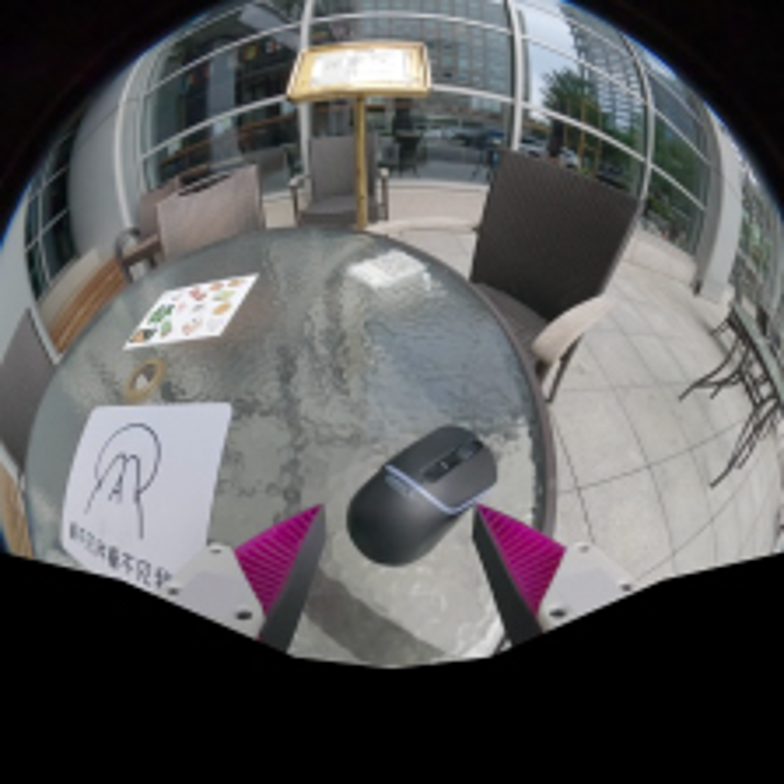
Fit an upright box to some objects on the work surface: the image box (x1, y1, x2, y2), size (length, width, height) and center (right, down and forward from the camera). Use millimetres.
- black computer mouse: [346, 427, 497, 567], [110, 57, 40], [22, 68, 193] mm

